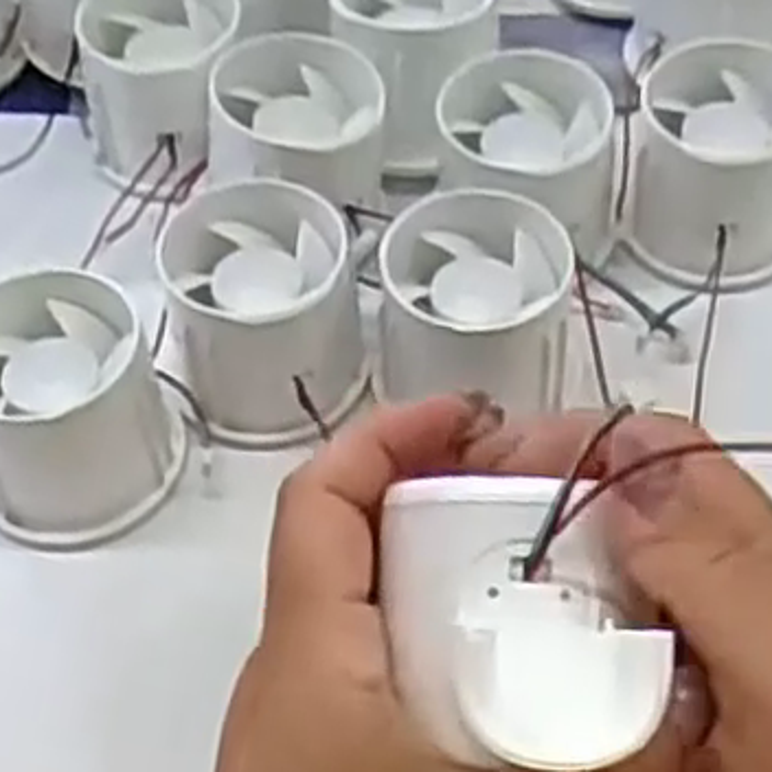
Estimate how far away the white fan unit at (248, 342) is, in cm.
39.6
